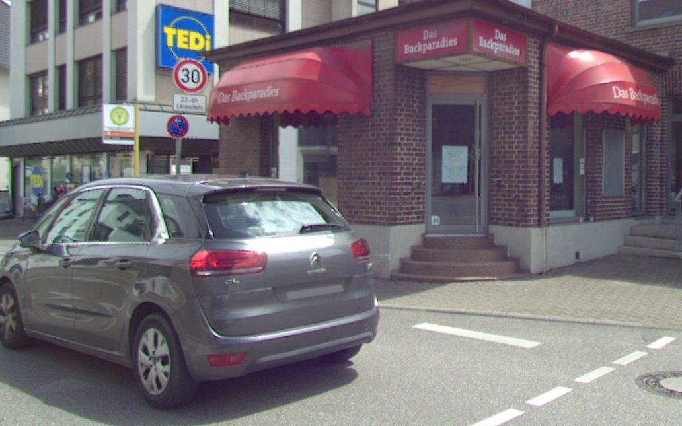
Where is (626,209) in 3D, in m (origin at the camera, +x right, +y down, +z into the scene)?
(5.57, -0.06, 12.30)

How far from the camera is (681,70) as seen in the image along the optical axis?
42.1 feet

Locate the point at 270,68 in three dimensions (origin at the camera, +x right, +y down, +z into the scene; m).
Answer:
(-1.14, -2.33, 11.00)

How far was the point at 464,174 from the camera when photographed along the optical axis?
10.7 m

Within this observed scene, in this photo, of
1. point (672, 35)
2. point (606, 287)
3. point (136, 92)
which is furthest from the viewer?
point (136, 92)

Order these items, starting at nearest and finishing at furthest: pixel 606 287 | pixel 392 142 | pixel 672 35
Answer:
pixel 606 287
pixel 392 142
pixel 672 35

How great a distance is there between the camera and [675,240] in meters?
11.6

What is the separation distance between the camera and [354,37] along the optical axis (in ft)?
35.0

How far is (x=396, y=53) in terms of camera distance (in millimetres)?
9897

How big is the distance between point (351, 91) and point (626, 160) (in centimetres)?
579

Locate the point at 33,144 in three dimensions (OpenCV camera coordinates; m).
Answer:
(-11.27, -2.51, 25.90)

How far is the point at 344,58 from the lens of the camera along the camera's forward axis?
10.3 m

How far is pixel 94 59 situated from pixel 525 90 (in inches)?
759

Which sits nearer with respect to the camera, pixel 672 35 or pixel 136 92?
pixel 672 35

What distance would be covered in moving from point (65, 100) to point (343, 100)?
20999 mm

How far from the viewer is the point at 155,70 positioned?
2238 cm

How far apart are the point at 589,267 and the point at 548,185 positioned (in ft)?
4.93

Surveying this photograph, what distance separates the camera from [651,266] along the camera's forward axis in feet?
33.8

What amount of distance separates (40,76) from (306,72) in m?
22.2

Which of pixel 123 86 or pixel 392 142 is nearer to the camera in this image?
pixel 392 142

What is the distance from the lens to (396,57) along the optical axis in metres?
9.96

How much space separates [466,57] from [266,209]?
6.02 meters
